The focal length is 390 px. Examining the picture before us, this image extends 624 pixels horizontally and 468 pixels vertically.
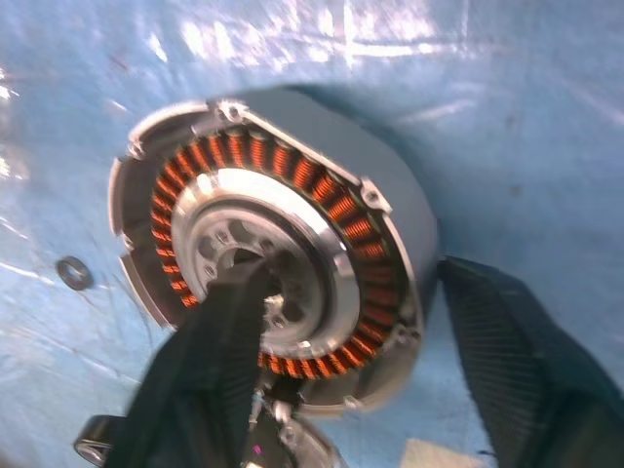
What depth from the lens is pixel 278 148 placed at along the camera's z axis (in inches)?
3.56

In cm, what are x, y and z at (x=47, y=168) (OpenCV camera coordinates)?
(-12.3, -3.2, 17.2)

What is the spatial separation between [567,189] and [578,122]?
16 mm

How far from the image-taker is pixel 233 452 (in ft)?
0.232

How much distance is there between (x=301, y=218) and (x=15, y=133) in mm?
159

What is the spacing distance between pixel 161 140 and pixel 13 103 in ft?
0.354

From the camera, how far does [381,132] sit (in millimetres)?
104

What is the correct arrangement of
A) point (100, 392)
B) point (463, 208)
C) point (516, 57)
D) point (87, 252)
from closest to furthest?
point (516, 57) < point (463, 208) < point (87, 252) < point (100, 392)

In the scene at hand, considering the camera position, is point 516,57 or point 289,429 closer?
point 516,57

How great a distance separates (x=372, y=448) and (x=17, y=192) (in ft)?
0.709

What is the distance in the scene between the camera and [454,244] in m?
0.110

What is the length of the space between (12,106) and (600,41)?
0.209 meters

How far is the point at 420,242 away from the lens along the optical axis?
9.5 centimetres

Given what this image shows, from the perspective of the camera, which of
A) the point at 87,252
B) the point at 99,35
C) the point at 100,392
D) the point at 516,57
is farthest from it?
the point at 100,392

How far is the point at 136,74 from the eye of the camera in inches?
5.04

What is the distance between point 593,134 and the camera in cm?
8.5

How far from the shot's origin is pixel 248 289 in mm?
87

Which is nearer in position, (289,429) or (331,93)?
(331,93)

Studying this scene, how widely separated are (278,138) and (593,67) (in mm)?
69

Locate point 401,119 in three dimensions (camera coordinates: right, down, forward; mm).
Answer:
(23, -31, 100)

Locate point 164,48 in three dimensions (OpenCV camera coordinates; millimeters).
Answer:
(-48, -60, 119)

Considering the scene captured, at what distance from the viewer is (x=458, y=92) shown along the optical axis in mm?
92

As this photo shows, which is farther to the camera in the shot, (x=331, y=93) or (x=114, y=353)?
(x=114, y=353)
